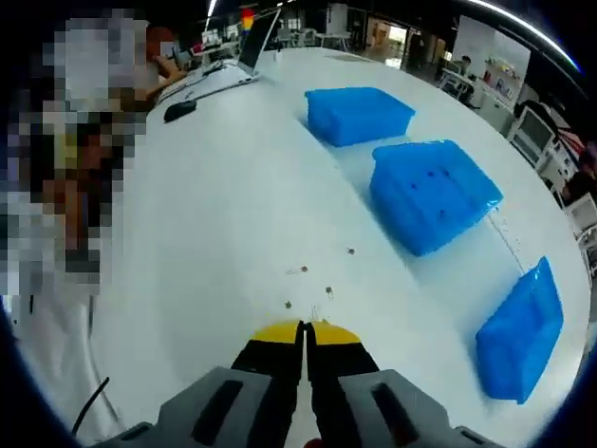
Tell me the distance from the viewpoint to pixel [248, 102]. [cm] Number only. 42.0
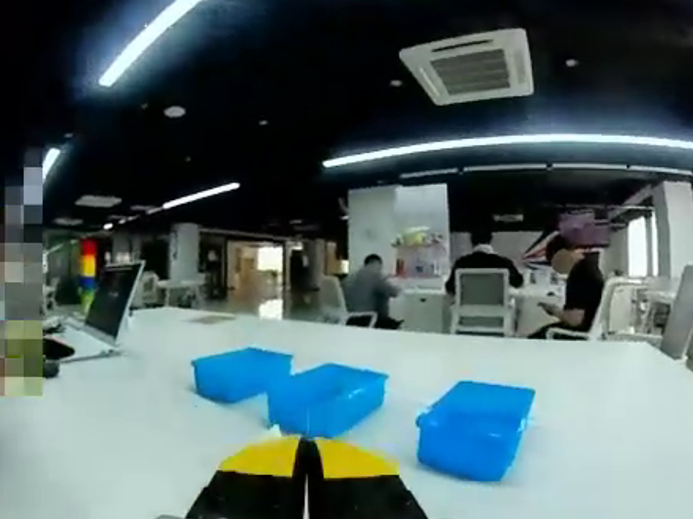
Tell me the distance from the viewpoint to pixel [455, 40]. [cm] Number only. 176.7
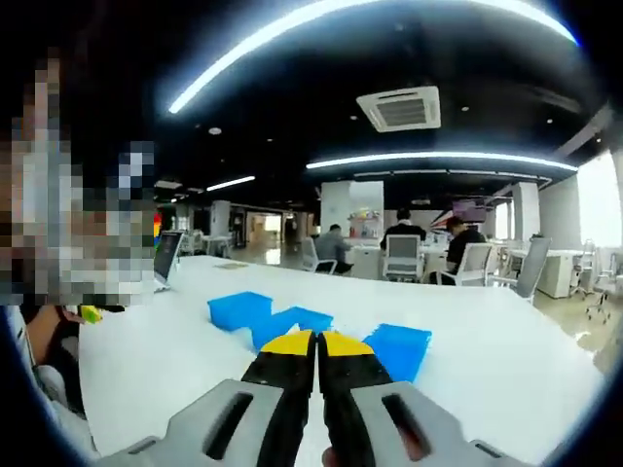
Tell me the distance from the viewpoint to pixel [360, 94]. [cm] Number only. 186.3
